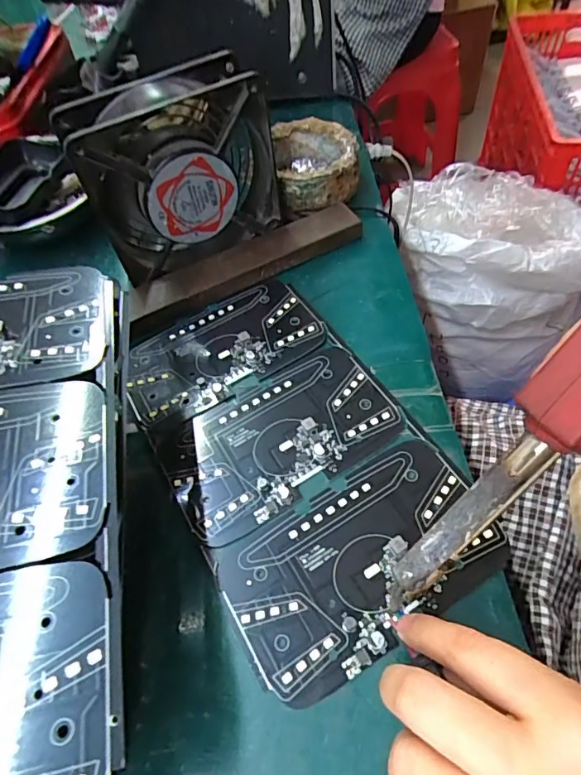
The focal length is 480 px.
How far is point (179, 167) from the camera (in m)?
0.29
